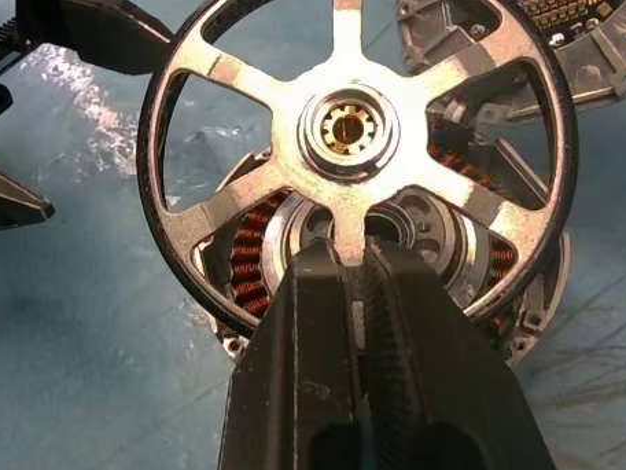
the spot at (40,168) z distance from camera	22.7 cm
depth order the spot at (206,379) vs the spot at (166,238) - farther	The spot at (206,379)
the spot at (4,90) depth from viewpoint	19.4 cm
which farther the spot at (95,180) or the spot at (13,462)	The spot at (95,180)
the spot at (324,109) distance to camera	9.8 cm
